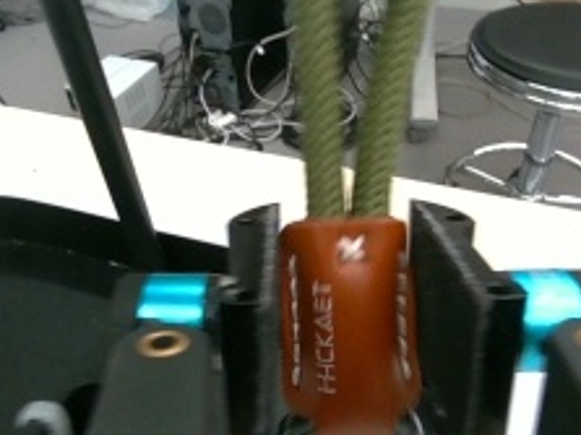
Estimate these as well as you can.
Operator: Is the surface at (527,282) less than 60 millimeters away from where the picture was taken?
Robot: nope
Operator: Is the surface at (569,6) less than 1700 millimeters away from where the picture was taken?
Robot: yep
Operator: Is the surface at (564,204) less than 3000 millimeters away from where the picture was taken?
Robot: yep
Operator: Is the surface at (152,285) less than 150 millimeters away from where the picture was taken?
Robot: yep
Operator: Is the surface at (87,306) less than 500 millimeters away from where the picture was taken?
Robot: yep
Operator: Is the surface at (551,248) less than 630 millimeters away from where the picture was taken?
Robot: yep
